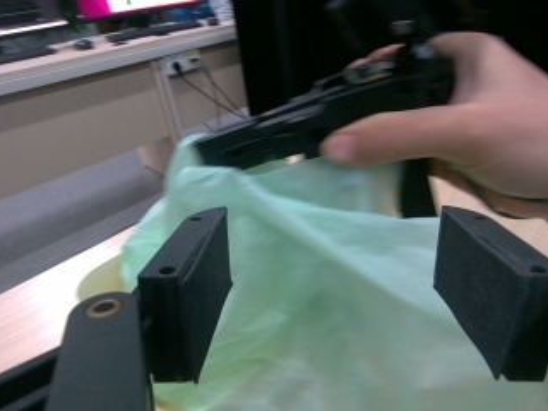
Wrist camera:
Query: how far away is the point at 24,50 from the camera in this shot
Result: 1665 mm.
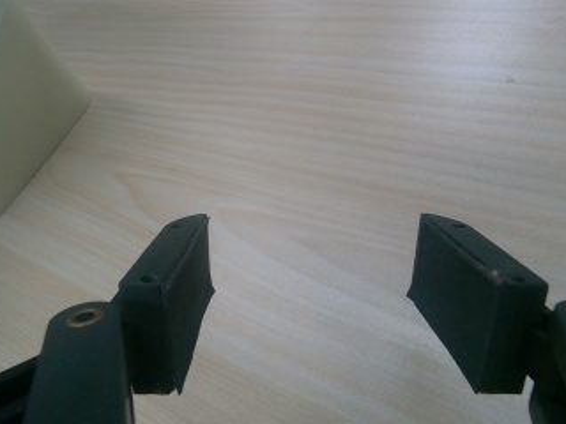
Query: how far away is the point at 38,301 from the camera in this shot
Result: 208 mm.
